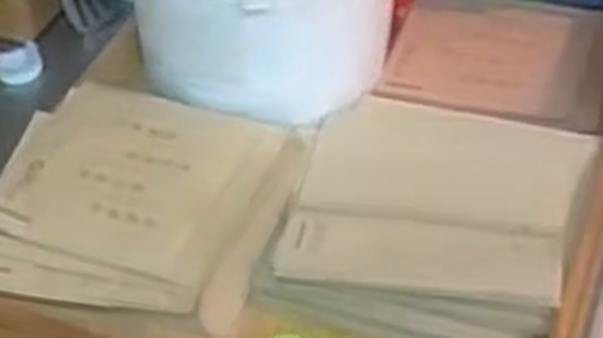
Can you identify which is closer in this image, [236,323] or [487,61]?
[236,323]

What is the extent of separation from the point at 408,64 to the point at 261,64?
16.7 cm

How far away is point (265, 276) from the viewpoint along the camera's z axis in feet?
2.75

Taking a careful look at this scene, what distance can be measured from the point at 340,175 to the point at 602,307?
8.51 inches

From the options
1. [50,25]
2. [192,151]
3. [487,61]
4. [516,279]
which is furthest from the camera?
[50,25]

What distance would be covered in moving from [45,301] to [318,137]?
255mm

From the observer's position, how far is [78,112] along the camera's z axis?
92.6 centimetres

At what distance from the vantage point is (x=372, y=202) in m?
0.88

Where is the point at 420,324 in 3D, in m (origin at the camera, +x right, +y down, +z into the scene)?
(0.077, 0.101, 0.817)

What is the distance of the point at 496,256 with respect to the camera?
32.57 inches

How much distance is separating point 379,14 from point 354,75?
5.0 centimetres

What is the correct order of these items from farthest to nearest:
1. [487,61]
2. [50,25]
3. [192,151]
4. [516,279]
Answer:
1. [50,25]
2. [487,61]
3. [192,151]
4. [516,279]

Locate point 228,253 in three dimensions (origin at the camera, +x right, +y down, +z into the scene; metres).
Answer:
(-0.049, 0.057, 0.835)

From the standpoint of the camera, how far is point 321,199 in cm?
88.3

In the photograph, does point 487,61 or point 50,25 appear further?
point 50,25

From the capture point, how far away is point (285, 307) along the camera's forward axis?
83.0 cm

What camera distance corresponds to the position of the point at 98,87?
94.5cm

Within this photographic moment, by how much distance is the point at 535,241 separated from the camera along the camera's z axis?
83.5cm

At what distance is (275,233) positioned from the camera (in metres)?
0.86

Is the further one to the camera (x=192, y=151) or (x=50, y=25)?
(x=50, y=25)

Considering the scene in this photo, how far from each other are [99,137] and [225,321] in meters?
0.18

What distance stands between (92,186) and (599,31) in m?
0.44

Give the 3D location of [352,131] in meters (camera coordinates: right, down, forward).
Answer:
(0.039, -0.029, 0.949)
